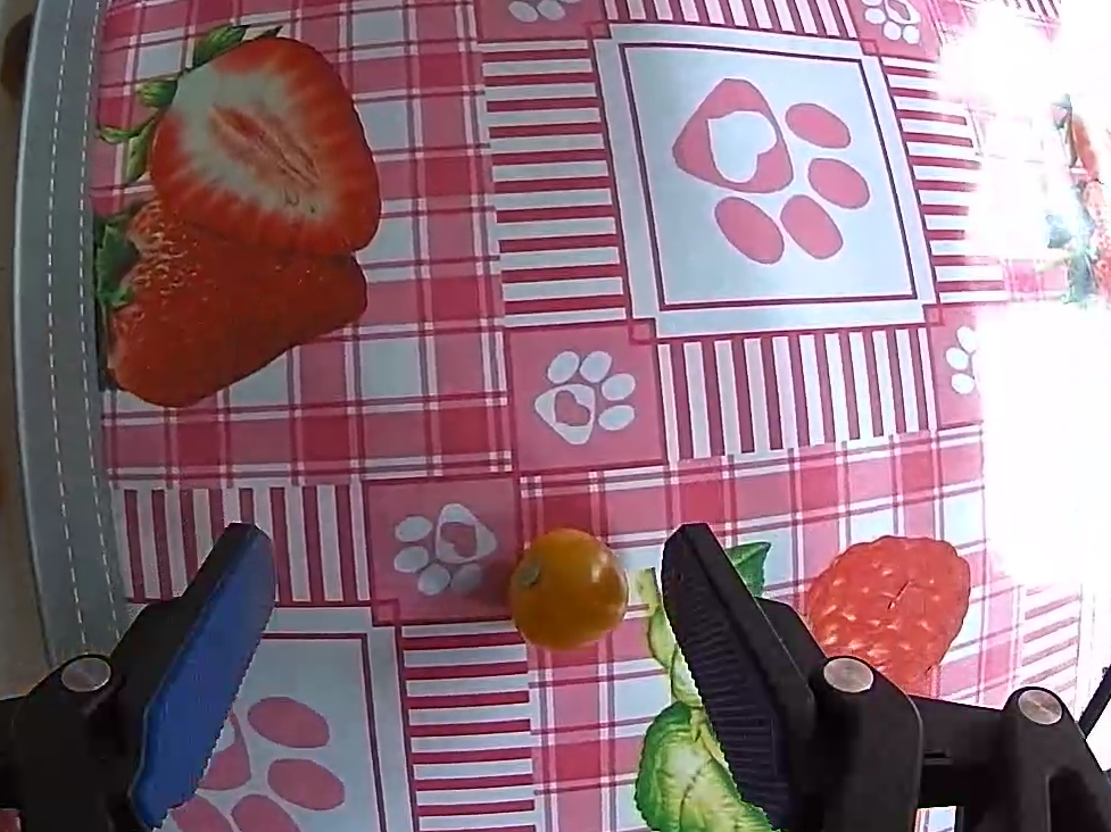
If the white tray at (56, 141) marks the destination, how far should the yellow tomato at (568, 588) travel left/right, up/down and forward/back as the camera sees it?
Answer: 10.0 cm left, 8.3 cm up and 0.6 cm forward
Is a finger opening of 3.2 cm too small for the yellow tomato at (568, 588)? Write 1 for yes and 0 for no.
Answer: 0
